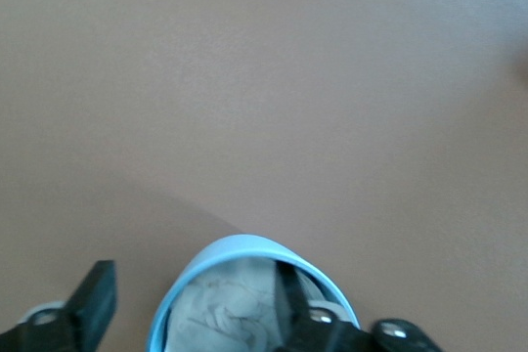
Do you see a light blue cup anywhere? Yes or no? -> yes
